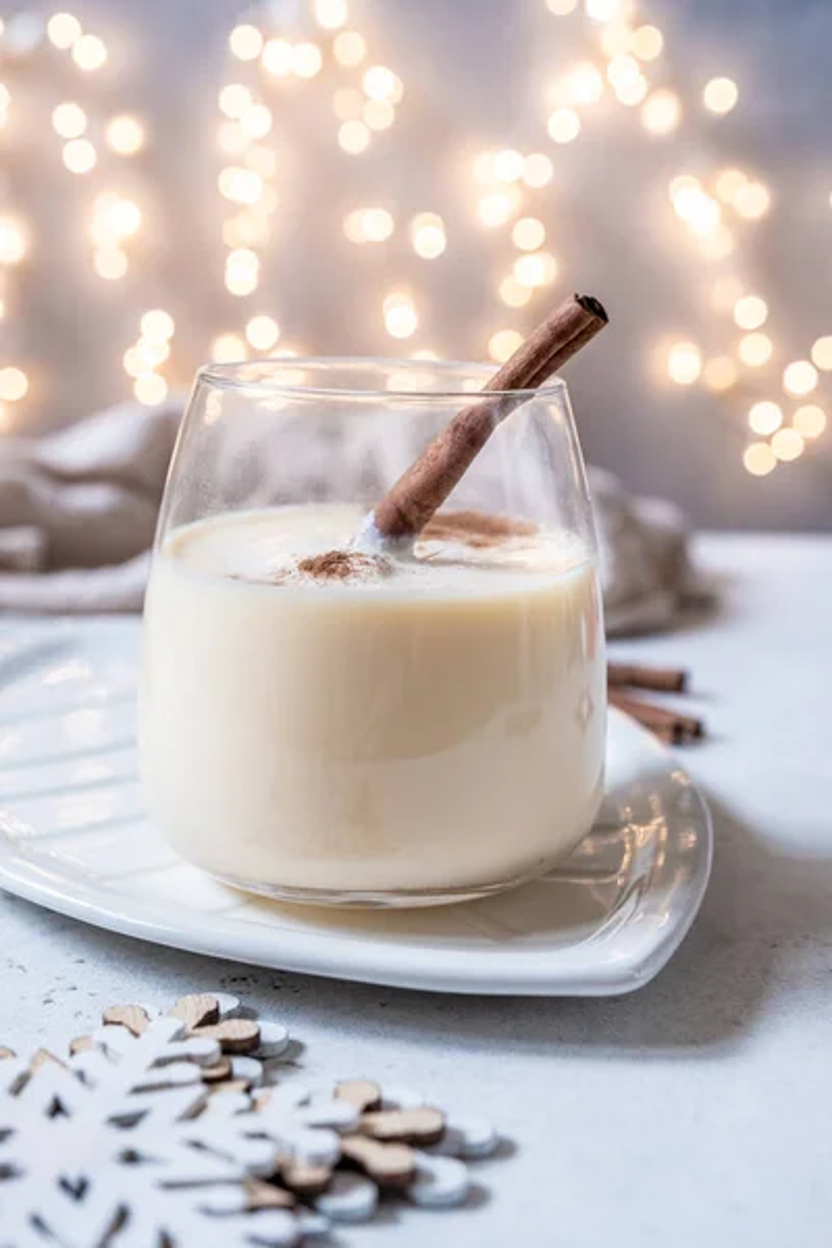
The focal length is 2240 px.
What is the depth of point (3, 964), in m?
0.408
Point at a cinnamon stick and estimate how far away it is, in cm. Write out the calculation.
Pixel: (481, 421)
Opposite edges: (360, 543), (593, 298)
Size in the image = sqrt((593 - 360)**2 + (543 - 298)**2) = 338 px
Physical size ~ 6.2 cm
Distance from the camera = focal length * physical size / size in the image = 2240 * 6.2 / 338 = 41.1 cm
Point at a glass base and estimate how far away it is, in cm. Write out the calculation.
Pixel: (373, 897)
Opposite edges: (219, 880), (548, 868)
Size in the image = sqrt((548 - 219)**2 + (880 - 868)**2) = 329 px
Physical size ~ 6.0 cm
Distance from the camera = focal length * physical size / size in the image = 2240 * 6.0 / 329 = 40.9 cm
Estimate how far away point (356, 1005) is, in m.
0.394
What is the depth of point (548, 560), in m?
0.422
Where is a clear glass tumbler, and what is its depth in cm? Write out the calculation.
Pixel: (377, 660)
Opposite edges: (340, 360), (398, 901)
Size in the image = sqrt((398 - 340)**2 + (901 - 360)**2) = 544 px
Physical size ~ 9.9 cm
Distance from the camera = focal length * physical size / size in the image = 2240 * 9.9 / 544 = 40.8 cm
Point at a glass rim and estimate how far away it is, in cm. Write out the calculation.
Pixel: (392, 365)
Opposite edges: (196, 373), (562, 385)
Size in the image = sqrt((562 - 196)**2 + (385 - 373)**2) = 366 px
Physical size ~ 7.1 cm
Distance from the camera = focal length * physical size / size in the image = 2240 * 7.1 / 366 = 43.5 cm
